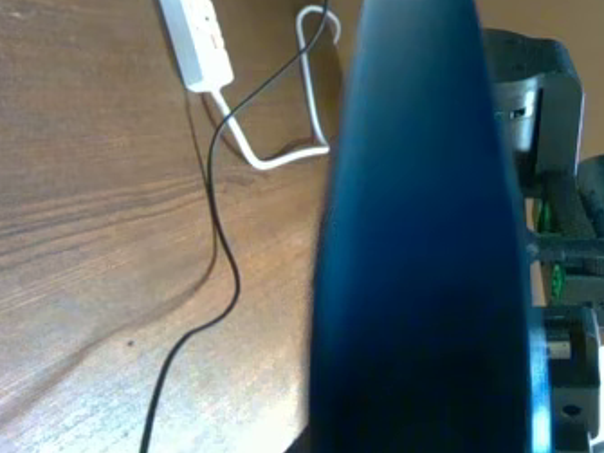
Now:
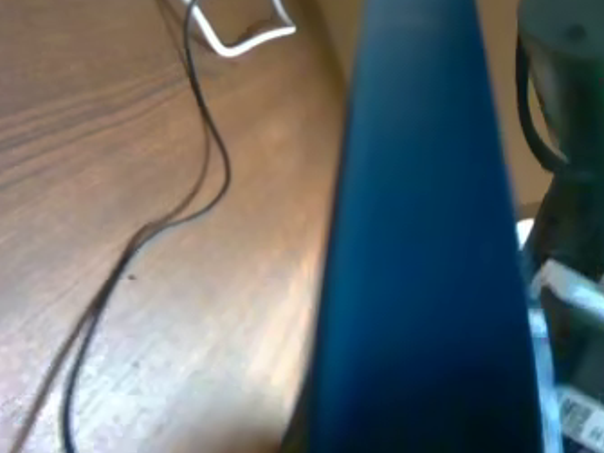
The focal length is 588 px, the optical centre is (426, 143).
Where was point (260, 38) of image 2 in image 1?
[295, 155]
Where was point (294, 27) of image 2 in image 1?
[330, 148]
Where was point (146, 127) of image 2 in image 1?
[176, 221]
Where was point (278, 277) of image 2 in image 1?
[279, 376]
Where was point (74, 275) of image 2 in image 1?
[87, 340]
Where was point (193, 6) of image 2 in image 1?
[236, 123]
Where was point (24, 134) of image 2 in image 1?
[70, 214]
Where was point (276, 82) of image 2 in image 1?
[305, 195]
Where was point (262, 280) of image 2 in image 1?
[263, 377]
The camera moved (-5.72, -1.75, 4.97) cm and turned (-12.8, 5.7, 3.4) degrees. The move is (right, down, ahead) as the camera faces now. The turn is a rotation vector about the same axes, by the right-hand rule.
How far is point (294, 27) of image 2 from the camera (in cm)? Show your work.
In image 1: (330, 148)
Lens distortion: small
Corrected for the turn = (330, 148) rotated by (12.8, -5.7, -3.4) degrees = (262, 21)
Disparity in x = 262 − 294 = -32 px
Pixels from centre = 262 − 426 = -164 px
Depth = (focal length × move right − pixels from centre × move ahead) / disparity = (588 × (-5.72) − (-164) × 4.97) / (-32) = (-3363.36 − (-815.08)) / (-32) = -2548.28 / (-32) = 79.6 cm
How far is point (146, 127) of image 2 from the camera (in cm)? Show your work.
In image 1: (176, 221)
Lens distortion: small
Corrected for the turn = (176, 221) rotated by (12.8, -5.7, -3.4) degrees = (107, 107)
Disparity in x = 107 − 146 = -39 px
Pixels from centre = 107 − 426 = -319 px
Depth = (focal length × move right − pixels from centre × move ahead) / disparity = (588 × (-5.72) − (-319) × 4.97) / (-39) = (-3363.36 − (-1585.43)) / (-39) = -1777.93 / (-39) = 45.6 cm
